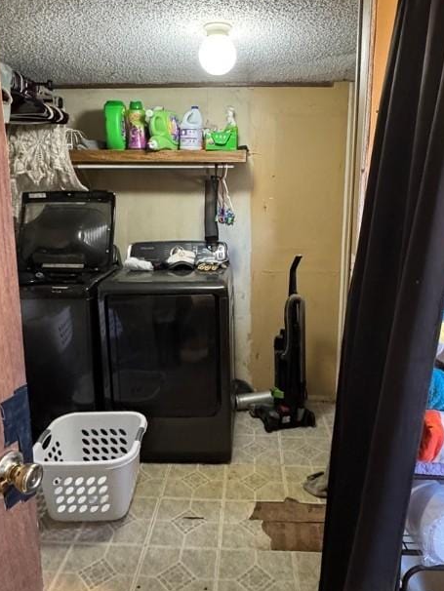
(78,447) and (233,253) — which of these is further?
(233,253)

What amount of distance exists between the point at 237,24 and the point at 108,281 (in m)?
1.35

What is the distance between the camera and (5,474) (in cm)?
76

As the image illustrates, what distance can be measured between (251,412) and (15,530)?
2.22 m

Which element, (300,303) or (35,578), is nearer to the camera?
(35,578)

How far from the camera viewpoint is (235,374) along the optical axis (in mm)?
3136

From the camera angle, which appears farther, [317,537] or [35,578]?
[317,537]

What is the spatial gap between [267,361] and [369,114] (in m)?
2.15

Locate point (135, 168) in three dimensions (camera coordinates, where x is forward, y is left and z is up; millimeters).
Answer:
(2718, 542, 796)

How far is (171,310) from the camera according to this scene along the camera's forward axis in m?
2.28

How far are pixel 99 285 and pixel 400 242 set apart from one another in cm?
170

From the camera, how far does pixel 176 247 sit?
9.11 ft

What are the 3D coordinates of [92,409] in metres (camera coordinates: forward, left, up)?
(2.33, 0.69, -0.60)

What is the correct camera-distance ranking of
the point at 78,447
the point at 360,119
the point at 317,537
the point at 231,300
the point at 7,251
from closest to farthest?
1. the point at 7,251
2. the point at 360,119
3. the point at 317,537
4. the point at 78,447
5. the point at 231,300

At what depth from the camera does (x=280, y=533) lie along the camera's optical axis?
1923mm

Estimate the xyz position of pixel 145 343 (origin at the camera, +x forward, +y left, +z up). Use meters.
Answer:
(2.31, 0.40, -0.25)

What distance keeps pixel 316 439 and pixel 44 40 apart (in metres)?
2.54

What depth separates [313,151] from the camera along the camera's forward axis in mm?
2819

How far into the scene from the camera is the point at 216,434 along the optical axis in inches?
94.3

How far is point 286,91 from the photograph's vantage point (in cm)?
276

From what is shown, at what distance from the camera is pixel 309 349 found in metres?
3.08

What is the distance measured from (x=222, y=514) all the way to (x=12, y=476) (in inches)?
58.9

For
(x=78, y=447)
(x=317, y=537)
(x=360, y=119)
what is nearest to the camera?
(x=360, y=119)
